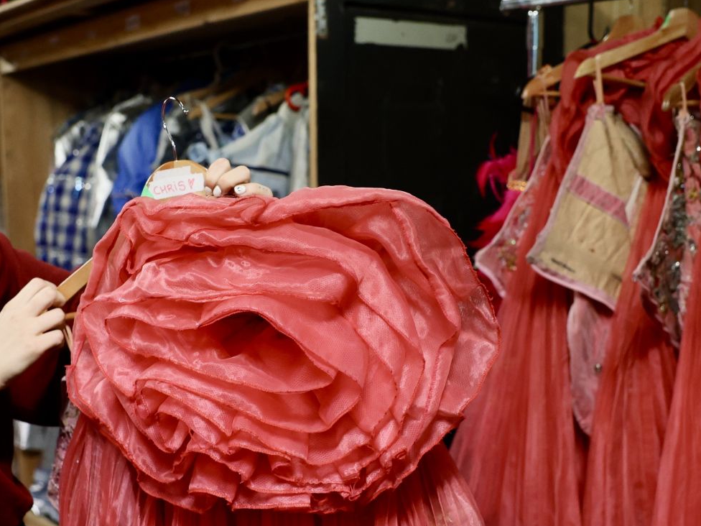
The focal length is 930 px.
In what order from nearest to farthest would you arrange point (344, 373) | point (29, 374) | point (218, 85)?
point (344, 373) < point (29, 374) < point (218, 85)

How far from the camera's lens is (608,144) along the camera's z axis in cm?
148

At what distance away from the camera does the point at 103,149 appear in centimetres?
256

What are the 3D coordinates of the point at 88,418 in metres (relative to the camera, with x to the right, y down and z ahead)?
(-0.26, 0.16, 0.90)

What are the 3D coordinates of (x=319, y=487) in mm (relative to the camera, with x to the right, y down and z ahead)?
(-26, 190, 774)

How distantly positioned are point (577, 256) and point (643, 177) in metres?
0.17

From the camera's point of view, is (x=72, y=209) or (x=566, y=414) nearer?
(x=566, y=414)

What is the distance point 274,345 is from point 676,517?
819 mm

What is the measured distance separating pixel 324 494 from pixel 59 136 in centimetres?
229

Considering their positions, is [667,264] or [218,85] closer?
[667,264]

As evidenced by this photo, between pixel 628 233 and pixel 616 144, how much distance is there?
0.14 meters

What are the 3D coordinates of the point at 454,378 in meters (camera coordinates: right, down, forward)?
(0.09, 0.11, 0.85)

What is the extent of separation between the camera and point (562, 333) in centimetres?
153

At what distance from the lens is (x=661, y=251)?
4.63 ft

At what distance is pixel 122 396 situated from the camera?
0.80 metres

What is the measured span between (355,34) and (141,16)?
1.96 ft

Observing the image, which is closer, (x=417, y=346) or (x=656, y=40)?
(x=417, y=346)

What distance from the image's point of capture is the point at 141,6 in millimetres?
2092

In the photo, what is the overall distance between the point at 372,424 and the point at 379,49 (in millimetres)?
1150

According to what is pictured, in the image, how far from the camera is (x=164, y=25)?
2.01 meters

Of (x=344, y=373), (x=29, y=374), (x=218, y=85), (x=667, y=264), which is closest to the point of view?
(x=344, y=373)

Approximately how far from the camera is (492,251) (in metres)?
1.62

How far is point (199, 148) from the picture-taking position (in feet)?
7.79
